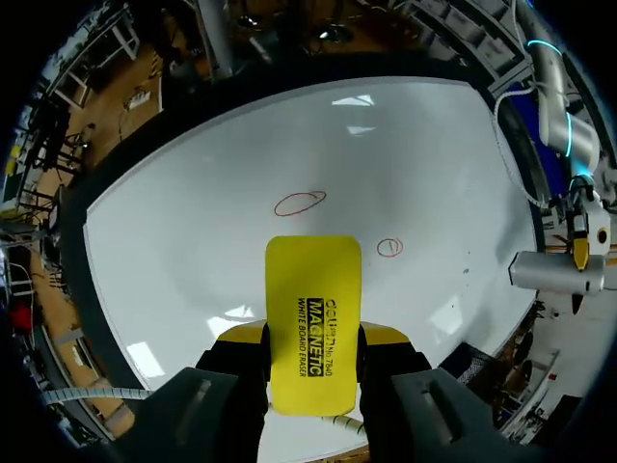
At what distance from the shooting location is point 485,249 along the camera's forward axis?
0.248 metres

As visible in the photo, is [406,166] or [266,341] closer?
[266,341]

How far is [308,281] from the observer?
0.098m

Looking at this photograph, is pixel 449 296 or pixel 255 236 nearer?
pixel 255 236

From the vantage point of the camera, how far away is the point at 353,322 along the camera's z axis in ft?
0.318

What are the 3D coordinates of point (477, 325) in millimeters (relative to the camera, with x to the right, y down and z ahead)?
(286, 156, 242)

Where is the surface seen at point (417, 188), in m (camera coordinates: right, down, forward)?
(0.137, -0.062, 0.237)

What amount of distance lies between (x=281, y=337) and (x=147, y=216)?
0.791ft

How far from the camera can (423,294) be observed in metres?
0.231

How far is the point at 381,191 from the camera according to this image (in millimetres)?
231

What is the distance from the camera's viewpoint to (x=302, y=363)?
89 mm

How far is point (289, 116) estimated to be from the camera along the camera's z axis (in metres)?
0.224

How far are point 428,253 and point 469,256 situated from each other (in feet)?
0.288

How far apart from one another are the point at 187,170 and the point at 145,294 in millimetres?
176

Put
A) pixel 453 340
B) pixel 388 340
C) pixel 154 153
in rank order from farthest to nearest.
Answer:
pixel 453 340, pixel 154 153, pixel 388 340

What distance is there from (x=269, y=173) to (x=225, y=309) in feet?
0.537

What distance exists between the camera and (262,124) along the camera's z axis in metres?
0.221

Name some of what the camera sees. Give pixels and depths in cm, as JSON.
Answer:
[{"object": "eraser", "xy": [313, 323], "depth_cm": 9.4}, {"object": "small circle", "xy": [390, 247], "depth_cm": 22.9}]
